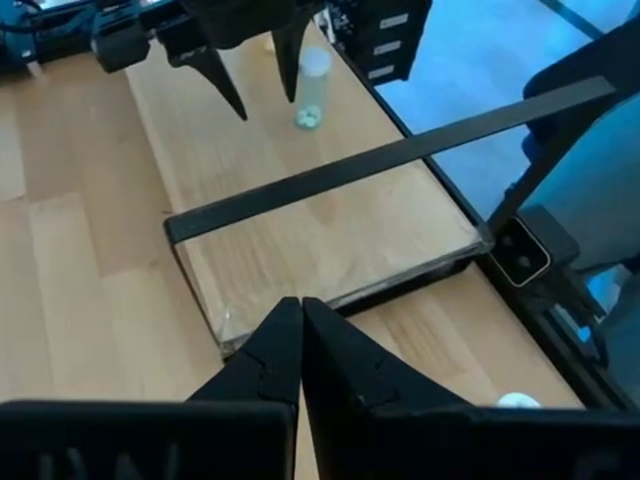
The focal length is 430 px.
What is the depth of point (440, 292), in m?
0.33
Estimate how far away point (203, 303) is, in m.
0.29
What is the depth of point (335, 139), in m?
0.36
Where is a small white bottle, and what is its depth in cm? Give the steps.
Location: (315, 64)
Edges: (308, 129), (317, 47)
Apparent size = sqrt((317 - 308)^2 + (129 - 47)^2) = 82 px
Real size: about 6.5 cm
Depth = focal length * real size / apparent size = 430 * 6.5 / 82 = 34.1 cm
